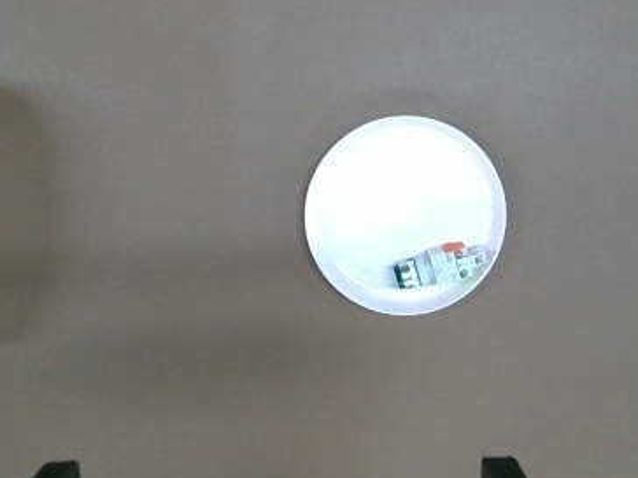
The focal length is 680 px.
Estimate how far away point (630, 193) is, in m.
0.63
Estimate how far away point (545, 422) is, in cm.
65.8
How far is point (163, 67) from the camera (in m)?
0.64
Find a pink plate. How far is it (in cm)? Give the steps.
Position in the image: (358, 179)
Endpoints: (304, 216), (507, 216)
Size in the image = 507 − 304 = 203 px
Physical size ≈ 18.8 cm
Distance = focal length × physical size / size in the image = 680 × 18.8 / 203 = 63.0 cm
